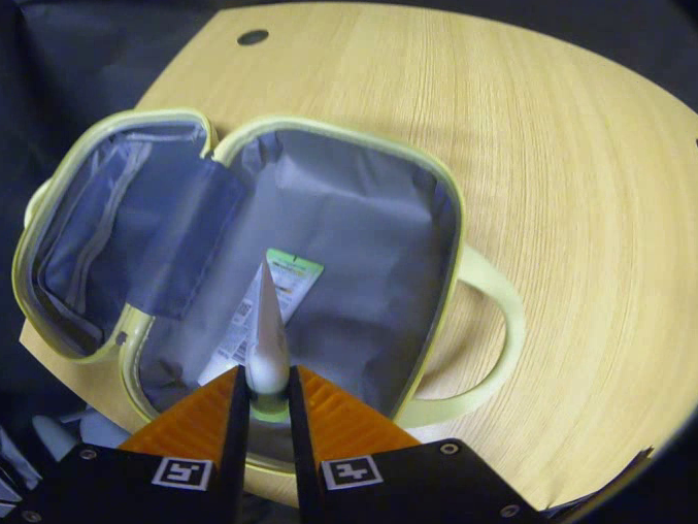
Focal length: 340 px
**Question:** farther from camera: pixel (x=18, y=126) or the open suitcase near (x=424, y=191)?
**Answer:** Pixel (x=18, y=126).

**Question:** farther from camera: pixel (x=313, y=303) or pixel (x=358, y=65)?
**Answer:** Pixel (x=358, y=65).

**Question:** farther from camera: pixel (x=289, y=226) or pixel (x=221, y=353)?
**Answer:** Pixel (x=289, y=226).

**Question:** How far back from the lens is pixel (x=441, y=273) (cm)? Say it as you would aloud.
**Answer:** Twenty-seven centimetres.

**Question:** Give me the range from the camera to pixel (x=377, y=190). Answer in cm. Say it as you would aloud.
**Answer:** Twenty-nine centimetres.

